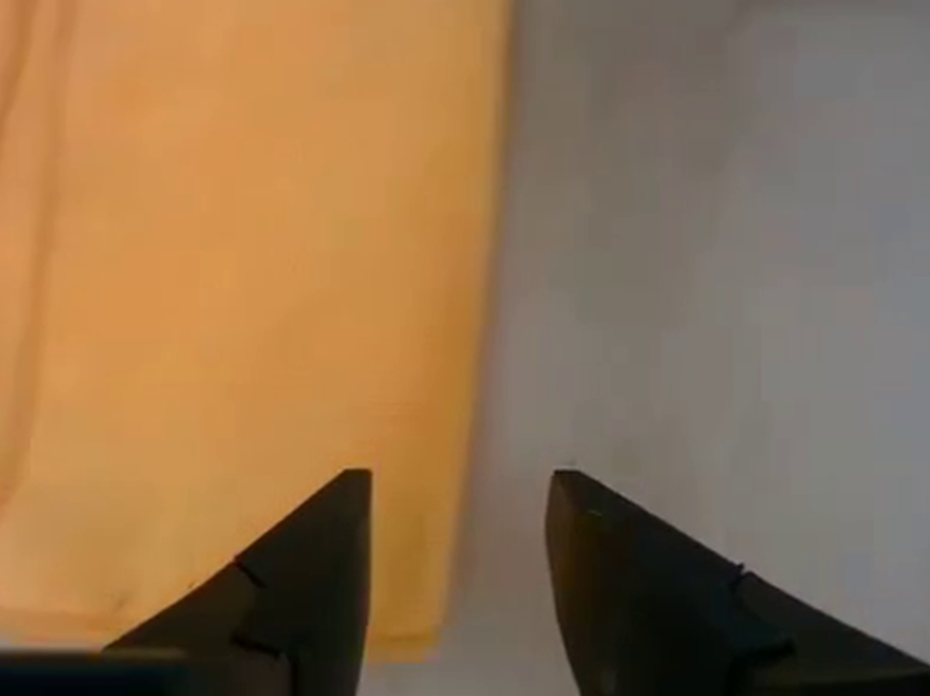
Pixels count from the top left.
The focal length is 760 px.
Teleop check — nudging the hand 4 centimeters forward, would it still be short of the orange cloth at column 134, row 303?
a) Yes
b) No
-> a) Yes
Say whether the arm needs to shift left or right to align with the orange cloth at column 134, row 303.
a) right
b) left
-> b) left
